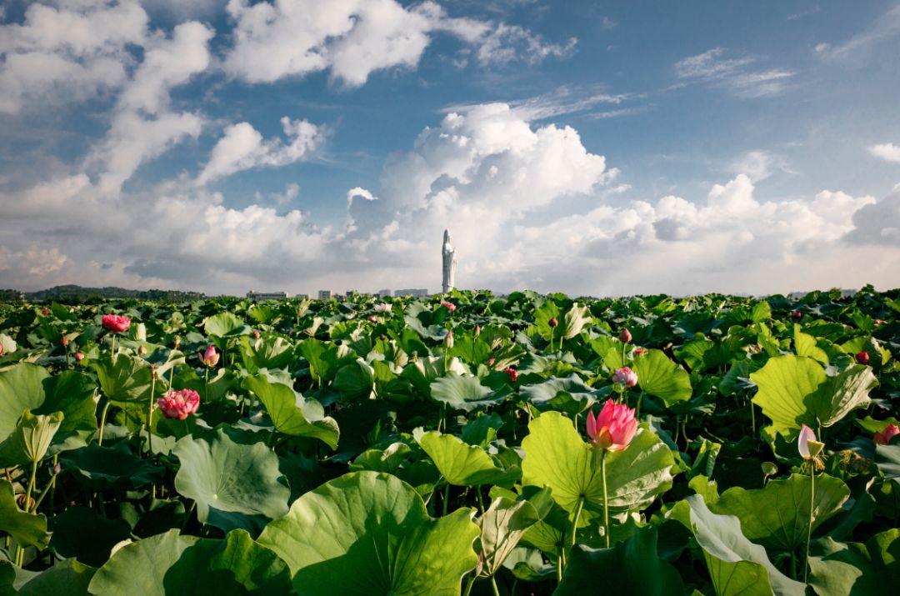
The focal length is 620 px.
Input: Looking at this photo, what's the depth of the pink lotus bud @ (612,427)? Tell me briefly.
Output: Relative to the camera, the pink lotus bud @ (612,427) sits at a depth of 6 ft.
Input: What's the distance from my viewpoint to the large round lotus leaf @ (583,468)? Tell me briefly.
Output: The large round lotus leaf @ (583,468) lies at roughly 7 ft from the camera.
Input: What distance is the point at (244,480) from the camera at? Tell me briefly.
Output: The point at (244,480) lies at roughly 8 ft from the camera.
